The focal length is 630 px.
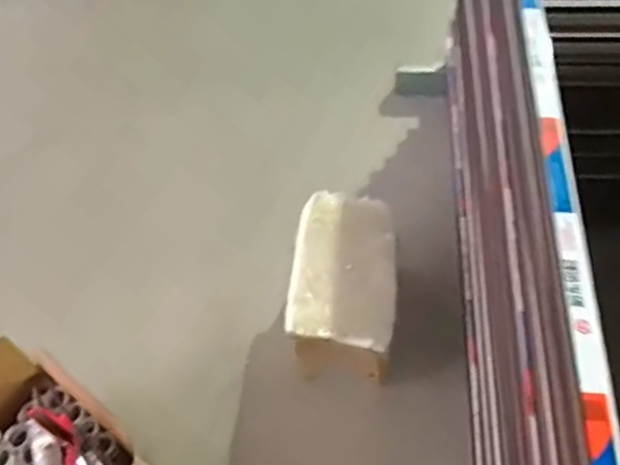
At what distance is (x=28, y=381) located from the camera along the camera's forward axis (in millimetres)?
1320

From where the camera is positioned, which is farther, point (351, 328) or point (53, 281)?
point (53, 281)

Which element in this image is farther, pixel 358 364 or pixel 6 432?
pixel 358 364

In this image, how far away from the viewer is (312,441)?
150.2cm

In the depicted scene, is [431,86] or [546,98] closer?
[546,98]

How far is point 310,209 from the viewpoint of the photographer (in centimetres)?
147.1

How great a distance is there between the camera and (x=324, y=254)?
1.456 metres

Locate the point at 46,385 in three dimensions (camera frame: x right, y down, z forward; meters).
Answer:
(-0.566, 0.328, 1.340)

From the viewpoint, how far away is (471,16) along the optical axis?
1520 millimetres

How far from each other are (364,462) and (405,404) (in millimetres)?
164

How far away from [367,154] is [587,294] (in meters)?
1.240

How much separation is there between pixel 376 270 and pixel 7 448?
0.846 meters

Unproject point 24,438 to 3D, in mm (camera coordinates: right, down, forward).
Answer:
(-589, 426, 1290)

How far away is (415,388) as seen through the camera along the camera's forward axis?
1476 millimetres

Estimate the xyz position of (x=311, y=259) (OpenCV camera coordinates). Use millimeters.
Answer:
(4, 62, 1447)

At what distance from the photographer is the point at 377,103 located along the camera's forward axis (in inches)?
80.49

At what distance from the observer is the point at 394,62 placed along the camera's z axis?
2005 millimetres

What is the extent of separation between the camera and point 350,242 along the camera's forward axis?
1419mm

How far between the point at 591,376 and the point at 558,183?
0.252 meters

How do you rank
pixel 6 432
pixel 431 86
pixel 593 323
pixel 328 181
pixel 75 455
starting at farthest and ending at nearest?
pixel 431 86 > pixel 328 181 > pixel 6 432 > pixel 75 455 > pixel 593 323

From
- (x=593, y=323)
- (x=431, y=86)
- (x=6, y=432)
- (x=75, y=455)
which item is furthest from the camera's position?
(x=431, y=86)

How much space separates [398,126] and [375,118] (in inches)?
3.24

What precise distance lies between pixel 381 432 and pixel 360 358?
0.598 ft
